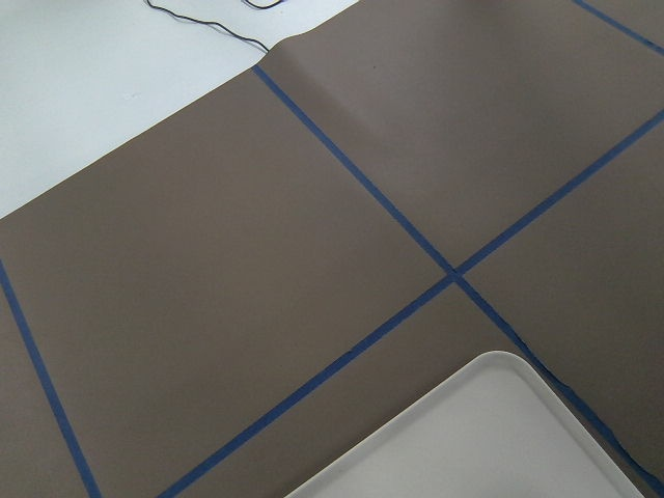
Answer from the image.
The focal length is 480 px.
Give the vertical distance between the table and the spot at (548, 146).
Approximately 0.0 cm

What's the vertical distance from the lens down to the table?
Approximately 46.9 cm

